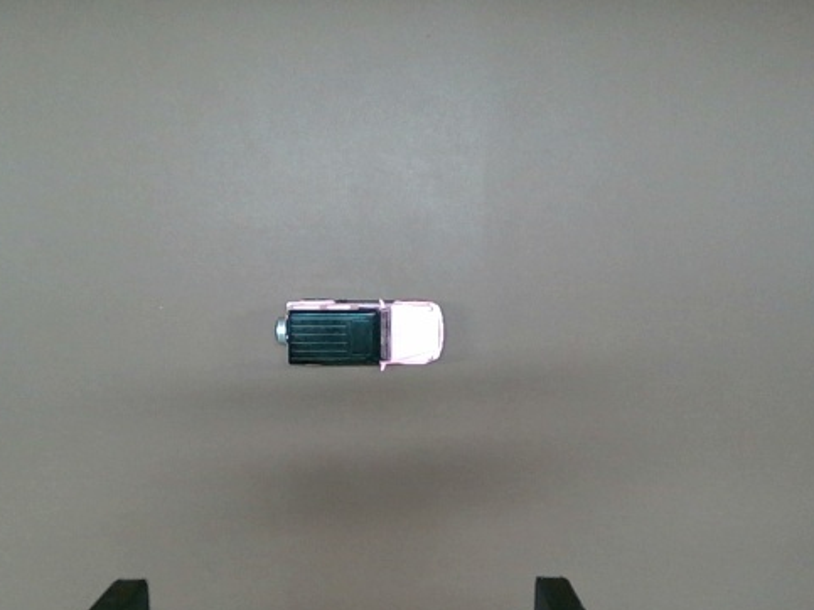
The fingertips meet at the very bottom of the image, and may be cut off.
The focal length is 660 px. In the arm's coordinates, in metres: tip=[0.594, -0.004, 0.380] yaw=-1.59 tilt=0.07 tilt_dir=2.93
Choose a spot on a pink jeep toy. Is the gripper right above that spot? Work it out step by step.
Pink jeep toy: pixel (363, 332)
Spot straight below the gripper: (377, 354)
Offset right in the picture ≈ -0.011 m
Offset up in the picture ≈ 0.018 m
Picture right, in the arm's axes = (cos(yaw), sin(yaw)) = (cos(-1.59), sin(-1.59)) = (-0.019, -1.000)
Picture up, in the arm's axes = (-sin(yaw), cos(yaw)) = (1.000, -0.019)
Move = offset right × picture right + offset up × picture up = -0.011 × (-0.019, -1.000) + 0.018 × (1.000, -0.019) = (0.018, 0.011) m
New position = tip + move = (0.594, -0.004) + (0.018, 0.011) = (0.612, 0.007) m
Length of the move = √(0.018² + 0.011²) = 0.021 m
Lined up (within 0.02 m)? 0.021 ≥ 0.02, so no
